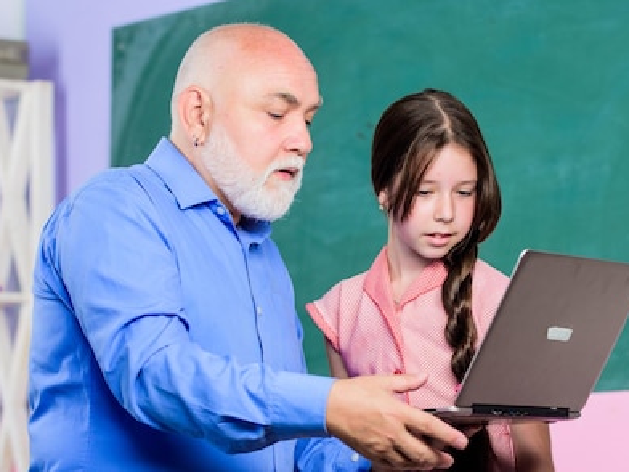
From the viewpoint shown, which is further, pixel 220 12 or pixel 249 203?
pixel 220 12

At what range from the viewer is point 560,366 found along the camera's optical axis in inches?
79.9

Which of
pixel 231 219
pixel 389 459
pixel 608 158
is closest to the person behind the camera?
pixel 389 459

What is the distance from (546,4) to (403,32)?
433mm

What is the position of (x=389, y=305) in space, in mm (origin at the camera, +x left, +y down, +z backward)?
(-112, 104, -2411)

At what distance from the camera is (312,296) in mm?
3930

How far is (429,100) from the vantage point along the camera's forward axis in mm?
2427

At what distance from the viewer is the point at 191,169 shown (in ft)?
7.13

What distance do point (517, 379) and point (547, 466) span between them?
1.43 ft

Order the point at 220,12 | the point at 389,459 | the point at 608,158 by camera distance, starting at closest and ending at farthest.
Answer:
the point at 389,459
the point at 608,158
the point at 220,12

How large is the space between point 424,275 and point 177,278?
22.0 inches

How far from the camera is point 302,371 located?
2220mm

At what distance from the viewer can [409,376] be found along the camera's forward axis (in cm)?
180

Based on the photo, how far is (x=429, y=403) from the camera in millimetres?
2330

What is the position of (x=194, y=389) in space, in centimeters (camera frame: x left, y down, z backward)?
(13, 17, -179)

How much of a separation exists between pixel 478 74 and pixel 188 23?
3.53ft

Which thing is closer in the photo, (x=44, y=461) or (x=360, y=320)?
(x=44, y=461)

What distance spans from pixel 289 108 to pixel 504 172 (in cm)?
143

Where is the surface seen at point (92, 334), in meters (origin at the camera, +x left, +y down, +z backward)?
(0.26, 0.12, -1.91)

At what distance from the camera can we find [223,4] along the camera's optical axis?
4.28 meters

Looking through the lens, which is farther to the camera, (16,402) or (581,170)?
(16,402)

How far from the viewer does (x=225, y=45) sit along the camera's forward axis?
2201mm

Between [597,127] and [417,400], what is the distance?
45.5 inches
